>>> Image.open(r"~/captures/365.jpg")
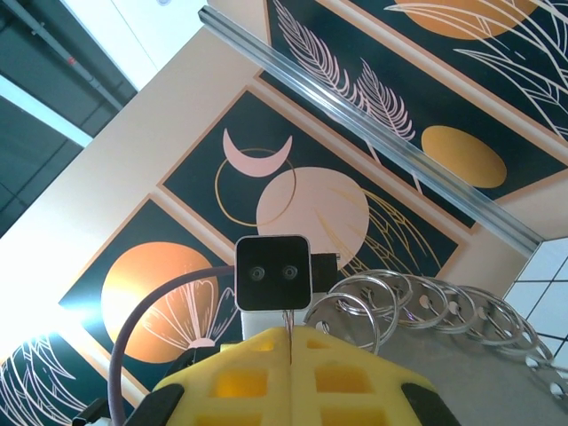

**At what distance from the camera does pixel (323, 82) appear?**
About 81.0 cm

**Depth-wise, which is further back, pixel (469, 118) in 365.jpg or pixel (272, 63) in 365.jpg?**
Pixel (272, 63) in 365.jpg

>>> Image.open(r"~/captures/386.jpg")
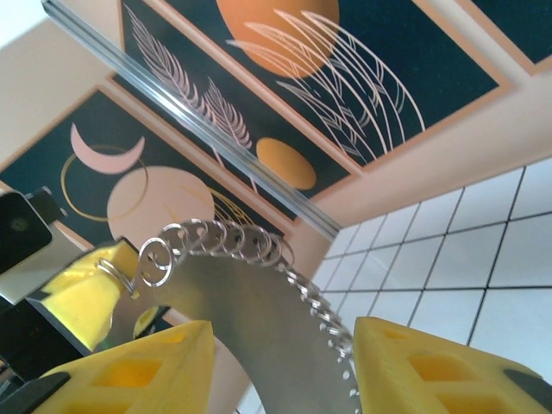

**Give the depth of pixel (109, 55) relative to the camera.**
About 85.8 cm

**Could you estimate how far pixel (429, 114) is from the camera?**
About 52.4 cm

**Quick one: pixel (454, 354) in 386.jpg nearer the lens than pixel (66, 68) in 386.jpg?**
Yes

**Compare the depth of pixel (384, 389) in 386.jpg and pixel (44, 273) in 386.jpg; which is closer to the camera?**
Pixel (384, 389) in 386.jpg

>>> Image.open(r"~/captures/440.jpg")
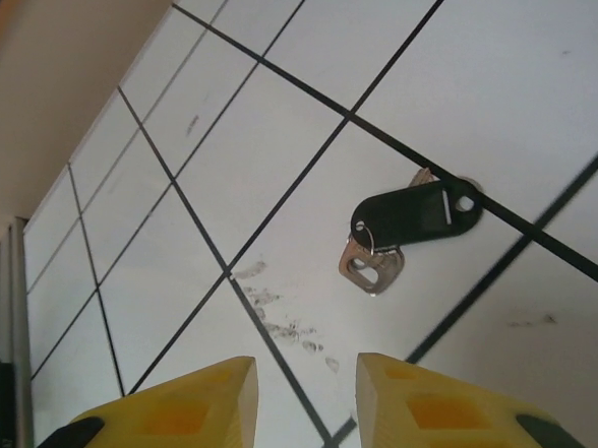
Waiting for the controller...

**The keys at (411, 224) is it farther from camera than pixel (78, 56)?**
No

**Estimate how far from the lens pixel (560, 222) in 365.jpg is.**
About 64.4 cm

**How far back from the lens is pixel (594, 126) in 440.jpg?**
About 12.5 cm

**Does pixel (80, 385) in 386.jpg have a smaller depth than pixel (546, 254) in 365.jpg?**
Yes

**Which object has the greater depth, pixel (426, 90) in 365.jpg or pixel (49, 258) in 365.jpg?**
Pixel (49, 258) in 365.jpg

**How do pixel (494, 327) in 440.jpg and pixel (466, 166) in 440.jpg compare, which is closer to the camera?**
Pixel (494, 327) in 440.jpg

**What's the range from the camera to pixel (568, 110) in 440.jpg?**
About 13.2 cm

